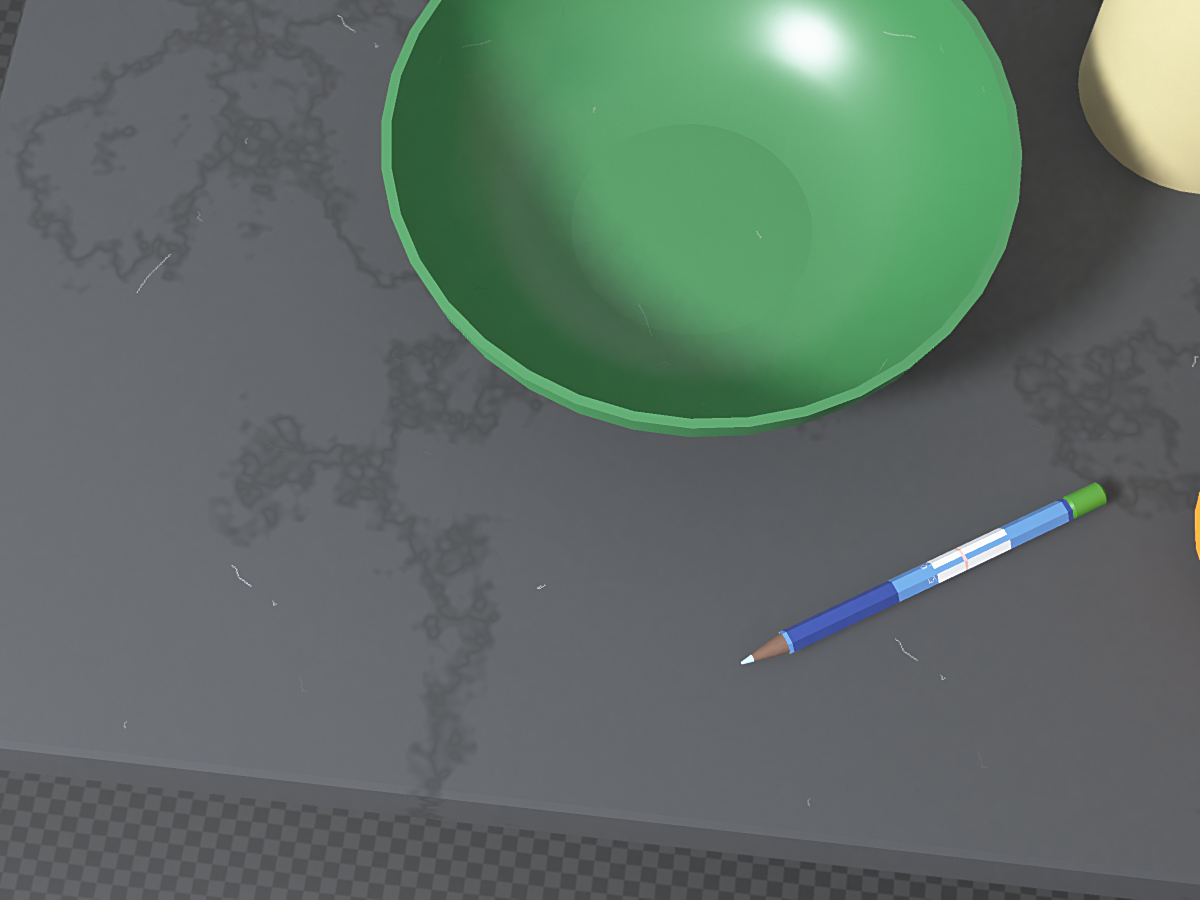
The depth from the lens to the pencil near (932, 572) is 658 mm.
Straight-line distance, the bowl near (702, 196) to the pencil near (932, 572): 148 mm.
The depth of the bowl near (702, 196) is 713 mm.
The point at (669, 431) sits 627 mm from the camera.
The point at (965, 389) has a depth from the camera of 691 mm.
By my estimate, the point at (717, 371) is 685 mm from the camera.
